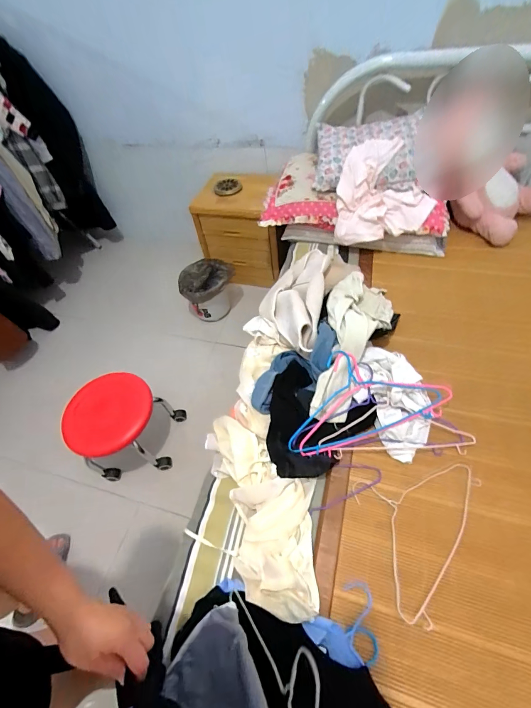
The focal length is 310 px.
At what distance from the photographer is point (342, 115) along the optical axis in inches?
53.62

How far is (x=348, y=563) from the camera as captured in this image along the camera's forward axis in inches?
28.45

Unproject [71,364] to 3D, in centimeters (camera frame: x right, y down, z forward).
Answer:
(-137.0, 7.2, 220.7)

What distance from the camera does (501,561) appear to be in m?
0.69

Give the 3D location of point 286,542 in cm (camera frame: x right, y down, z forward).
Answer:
(5.0, 43.6, 72.6)

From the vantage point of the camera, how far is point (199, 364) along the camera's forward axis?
1867mm

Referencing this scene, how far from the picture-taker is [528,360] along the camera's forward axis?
0.98 metres

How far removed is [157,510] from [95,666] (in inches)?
38.58

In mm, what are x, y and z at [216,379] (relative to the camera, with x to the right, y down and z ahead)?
(-284, 145, 1805)

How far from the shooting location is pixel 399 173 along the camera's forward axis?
119.6cm

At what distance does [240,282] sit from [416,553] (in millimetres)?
1620

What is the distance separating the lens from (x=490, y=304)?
3.729ft

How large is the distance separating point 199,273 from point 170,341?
1.519 ft

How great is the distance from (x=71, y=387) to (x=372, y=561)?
87.65 inches

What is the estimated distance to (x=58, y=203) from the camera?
1967 mm

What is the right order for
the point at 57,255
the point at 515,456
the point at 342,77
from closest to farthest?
the point at 515,456, the point at 342,77, the point at 57,255

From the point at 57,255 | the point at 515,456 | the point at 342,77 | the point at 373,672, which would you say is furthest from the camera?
the point at 57,255

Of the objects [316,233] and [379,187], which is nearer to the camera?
[379,187]

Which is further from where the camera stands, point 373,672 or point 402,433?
point 402,433

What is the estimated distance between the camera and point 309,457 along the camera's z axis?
2.696ft

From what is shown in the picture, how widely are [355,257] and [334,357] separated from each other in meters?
0.66

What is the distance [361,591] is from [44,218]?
2.33m
